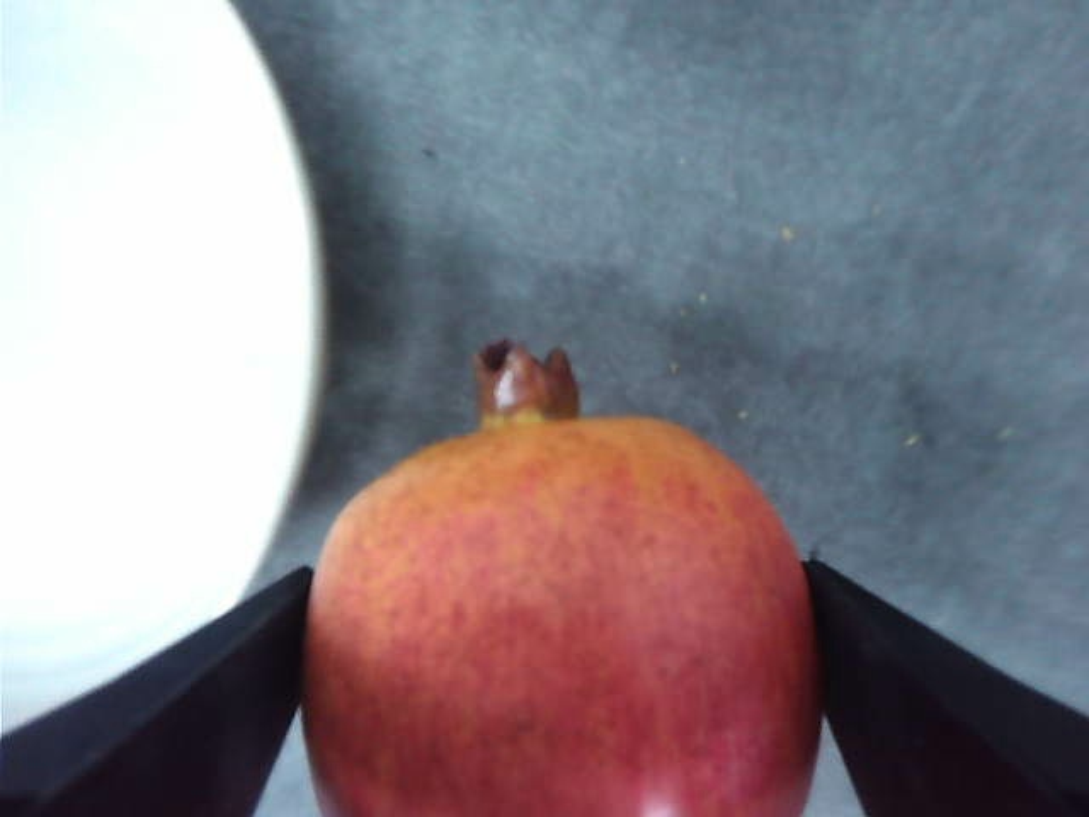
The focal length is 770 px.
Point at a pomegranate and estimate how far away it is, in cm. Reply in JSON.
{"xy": [562, 622], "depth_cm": 8.3}
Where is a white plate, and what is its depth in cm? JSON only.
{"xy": [160, 298], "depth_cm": 17.2}
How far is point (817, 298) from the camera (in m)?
0.148
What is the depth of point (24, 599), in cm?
18.2
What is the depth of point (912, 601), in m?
0.149
